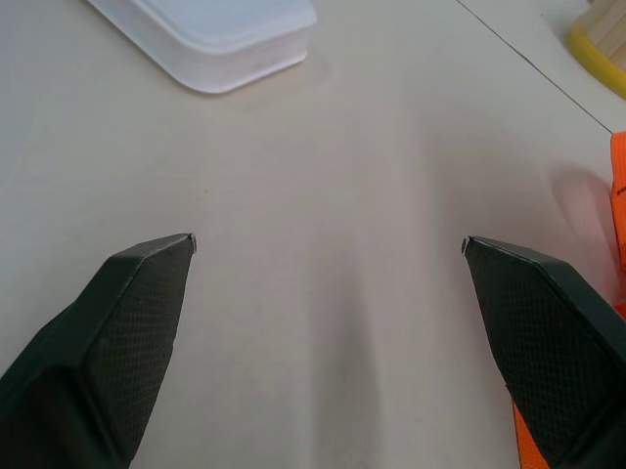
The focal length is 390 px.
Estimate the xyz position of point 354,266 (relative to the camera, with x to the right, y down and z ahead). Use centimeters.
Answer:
(1.9, 1.3, 15.3)

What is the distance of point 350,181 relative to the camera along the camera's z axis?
0.177 meters

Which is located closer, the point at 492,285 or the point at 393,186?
the point at 492,285

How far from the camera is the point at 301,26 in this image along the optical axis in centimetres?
17.9

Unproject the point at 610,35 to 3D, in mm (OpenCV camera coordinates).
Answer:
(271, -178, 341)

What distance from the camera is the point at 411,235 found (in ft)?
0.564

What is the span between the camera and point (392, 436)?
123 millimetres

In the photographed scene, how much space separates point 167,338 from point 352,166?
4.90 inches

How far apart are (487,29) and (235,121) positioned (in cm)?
28.3

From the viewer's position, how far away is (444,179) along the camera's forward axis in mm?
201

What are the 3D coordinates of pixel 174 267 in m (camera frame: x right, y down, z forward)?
(-0.030, 0.007, 0.086)

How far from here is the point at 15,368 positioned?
5.3 centimetres

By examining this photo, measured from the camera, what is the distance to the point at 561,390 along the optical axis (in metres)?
0.063

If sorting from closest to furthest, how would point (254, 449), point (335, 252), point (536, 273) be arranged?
point (536, 273)
point (254, 449)
point (335, 252)

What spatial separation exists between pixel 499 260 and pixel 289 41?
146 millimetres

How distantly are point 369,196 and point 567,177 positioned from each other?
156 mm

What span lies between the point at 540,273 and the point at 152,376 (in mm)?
75

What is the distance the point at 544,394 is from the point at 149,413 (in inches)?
2.88

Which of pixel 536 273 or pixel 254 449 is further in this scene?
pixel 254 449

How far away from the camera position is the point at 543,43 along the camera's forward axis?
1.163 feet

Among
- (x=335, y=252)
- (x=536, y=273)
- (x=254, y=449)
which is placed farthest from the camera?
(x=335, y=252)

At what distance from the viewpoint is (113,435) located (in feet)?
0.200
